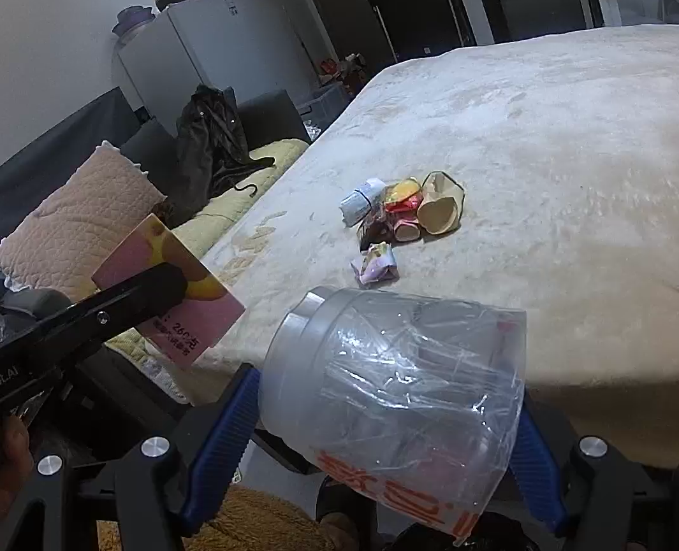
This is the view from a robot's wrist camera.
depth reading for the point at column 654, row 427 (mm): 242
the point at column 276, row 309 distance from viewpoint (mm): 472
the point at column 457, row 239 camera range (mm): 443
more distant of the point at column 675, row 336 / the point at column 246, row 163: point at column 246, row 163
lens-to-point at column 489, row 239 distance (mm): 416
camera-to-point at column 635, row 436 distance (mm): 259
